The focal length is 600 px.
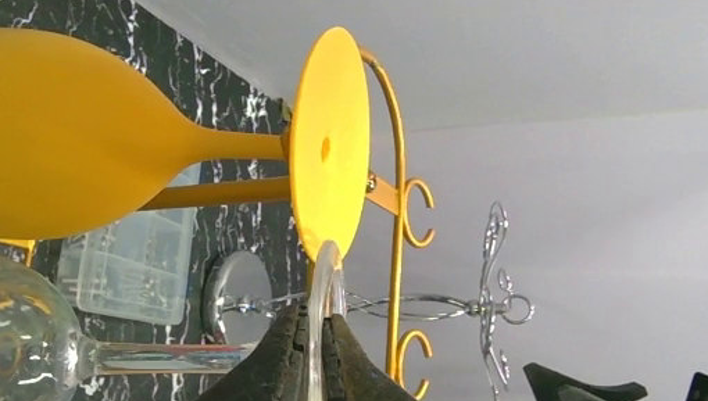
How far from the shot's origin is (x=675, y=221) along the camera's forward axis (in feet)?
2.90

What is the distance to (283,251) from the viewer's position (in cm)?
92.1

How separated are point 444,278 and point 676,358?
13.71 inches

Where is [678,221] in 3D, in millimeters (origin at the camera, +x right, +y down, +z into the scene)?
(466, 31, 884)

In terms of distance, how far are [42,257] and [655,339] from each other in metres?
0.79

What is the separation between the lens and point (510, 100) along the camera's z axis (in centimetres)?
91.4

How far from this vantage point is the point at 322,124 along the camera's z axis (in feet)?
0.62

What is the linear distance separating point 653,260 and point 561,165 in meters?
0.20

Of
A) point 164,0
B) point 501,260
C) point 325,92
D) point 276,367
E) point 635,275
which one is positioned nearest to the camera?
point 276,367

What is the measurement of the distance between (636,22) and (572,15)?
0.07m

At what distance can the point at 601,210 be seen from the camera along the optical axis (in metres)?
0.93

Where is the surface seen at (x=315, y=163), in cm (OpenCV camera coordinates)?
(-1.2, -1.1, 18.6)

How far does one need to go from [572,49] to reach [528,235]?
31.3 centimetres

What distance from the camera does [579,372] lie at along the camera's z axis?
0.88 metres

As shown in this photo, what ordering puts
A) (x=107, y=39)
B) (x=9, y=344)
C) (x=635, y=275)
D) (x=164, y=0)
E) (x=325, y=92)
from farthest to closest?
(x=635, y=275) > (x=164, y=0) > (x=107, y=39) > (x=325, y=92) > (x=9, y=344)

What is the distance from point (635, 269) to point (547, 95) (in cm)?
28.4

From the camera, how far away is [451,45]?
75.1 cm

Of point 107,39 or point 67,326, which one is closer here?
point 67,326

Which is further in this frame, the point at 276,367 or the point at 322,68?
the point at 322,68

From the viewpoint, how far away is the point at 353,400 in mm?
84

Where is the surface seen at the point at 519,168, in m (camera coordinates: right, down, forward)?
(0.266, -0.050, 0.988)

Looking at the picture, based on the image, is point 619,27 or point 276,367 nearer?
point 276,367

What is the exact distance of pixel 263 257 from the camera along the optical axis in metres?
0.85
